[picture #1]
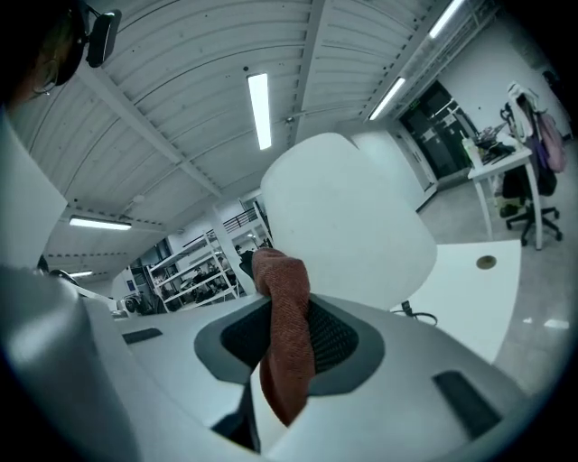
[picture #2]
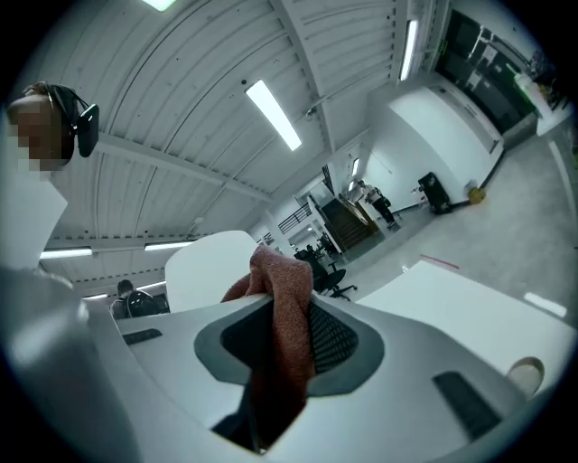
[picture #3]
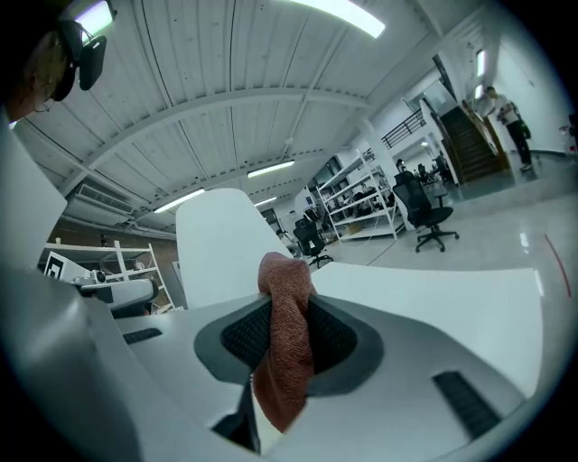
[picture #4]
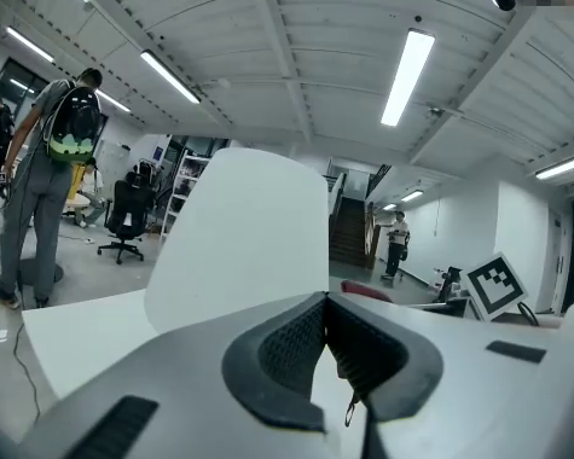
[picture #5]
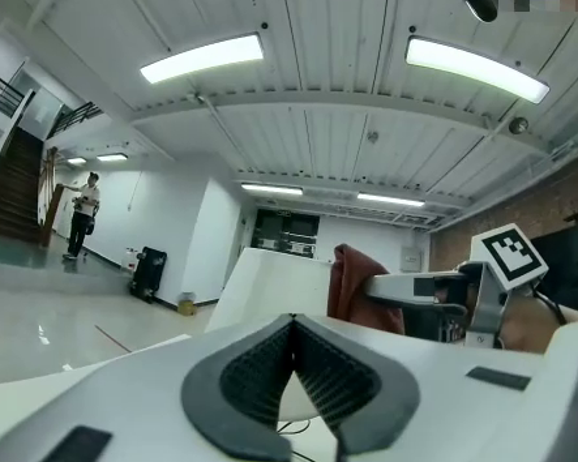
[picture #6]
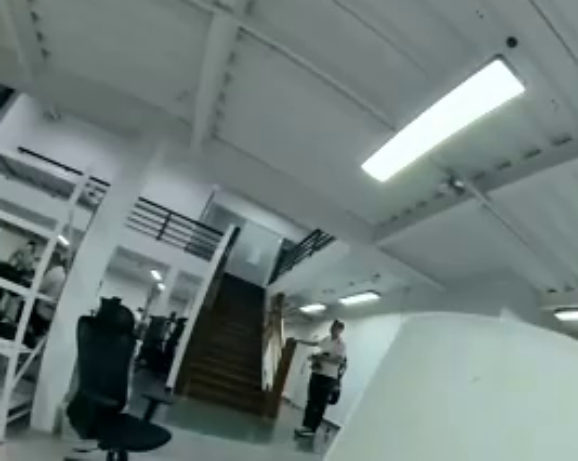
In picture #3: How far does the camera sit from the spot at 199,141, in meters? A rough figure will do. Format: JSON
{"estimate_m": 1.8}
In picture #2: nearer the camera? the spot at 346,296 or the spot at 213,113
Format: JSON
{"estimate": "spot at 213,113"}
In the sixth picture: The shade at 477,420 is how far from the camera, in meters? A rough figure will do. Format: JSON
{"estimate_m": 0.1}
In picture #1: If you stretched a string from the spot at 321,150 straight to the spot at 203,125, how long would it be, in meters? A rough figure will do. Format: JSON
{"estimate_m": 2.2}
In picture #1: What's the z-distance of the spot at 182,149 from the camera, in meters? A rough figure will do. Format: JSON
{"estimate_m": 1.6}
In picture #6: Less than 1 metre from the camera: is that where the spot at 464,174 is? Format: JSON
{"estimate": false}
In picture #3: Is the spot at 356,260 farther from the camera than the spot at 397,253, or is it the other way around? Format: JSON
{"estimate": "spot at 356,260"}
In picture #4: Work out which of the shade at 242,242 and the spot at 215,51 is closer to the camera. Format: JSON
{"estimate": "shade at 242,242"}
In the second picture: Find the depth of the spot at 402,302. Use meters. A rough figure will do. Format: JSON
{"estimate_m": 0.3}
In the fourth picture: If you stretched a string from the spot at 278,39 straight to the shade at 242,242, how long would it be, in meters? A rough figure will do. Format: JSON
{"estimate_m": 2.1}
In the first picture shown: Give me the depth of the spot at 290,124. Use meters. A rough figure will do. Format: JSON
{"estimate_m": 1.8}
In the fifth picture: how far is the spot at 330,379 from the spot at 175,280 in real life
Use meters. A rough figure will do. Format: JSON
{"estimate_m": 3.5}
